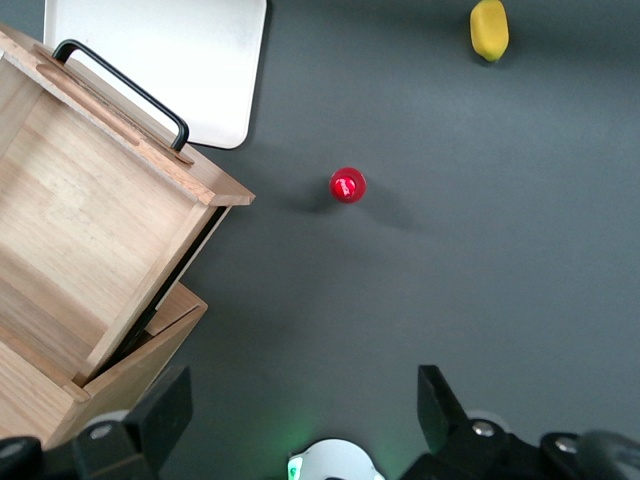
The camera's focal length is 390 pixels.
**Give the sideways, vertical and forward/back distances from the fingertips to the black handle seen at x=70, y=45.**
Reaching the black handle seen at x=70, y=45 means the fingers travel 26.1 centimeters to the left, 22.6 centimeters up and 27.9 centimeters forward.

